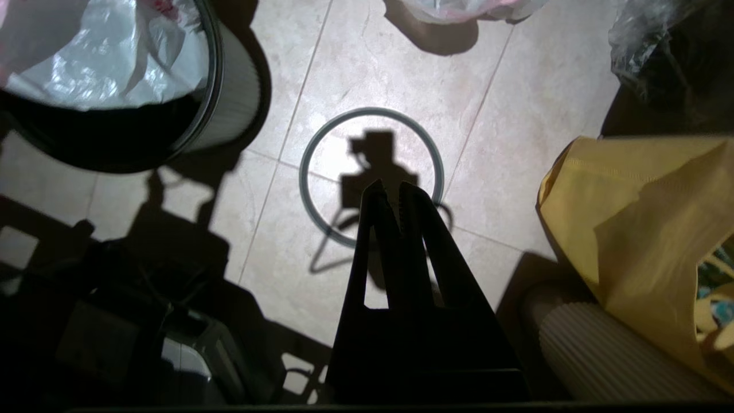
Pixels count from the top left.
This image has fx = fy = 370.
> is the camera less than 8 inches away from point (208, 70)
Answer yes or no.
No
> How far is point (373, 105) from where the picture was taken?
27.7 inches
> Find the distance between point (670, 359) and the camera.
16.9 inches
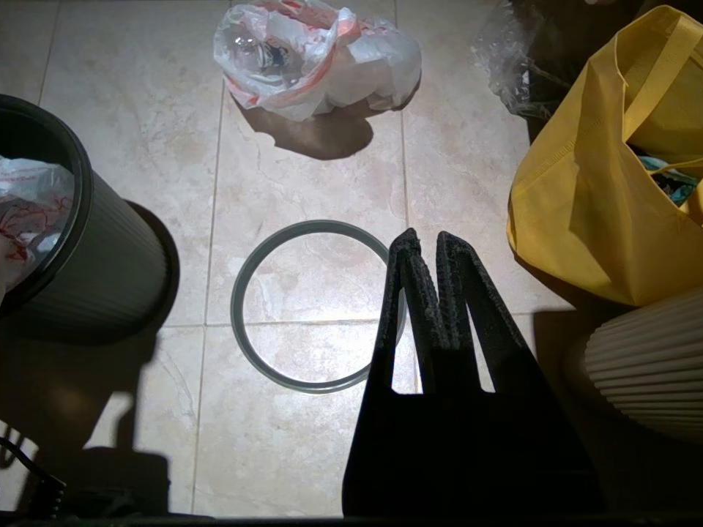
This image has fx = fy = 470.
> is the camera less than 15 inches away from point (556, 303)
Answer yes or no.
No
> How far is point (160, 47) from where the picture was taken?
40.3 inches
> Find the distance between point (590, 312) and the camera.
33.9 inches
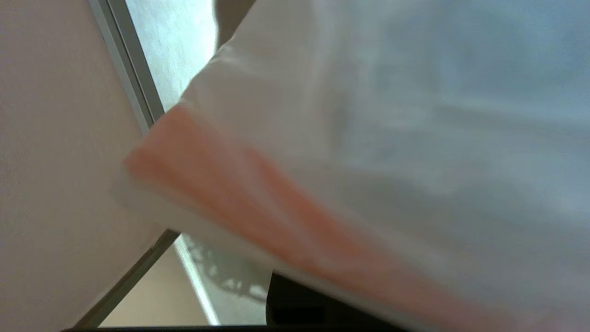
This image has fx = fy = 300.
> is the camera less than 6 inches away from point (188, 51)
Answer yes or no.
No
> How far is point (145, 20) from where the picture was taken?
14.3 inches
> Find the distance between point (171, 25) and the camera.
14.1 inches
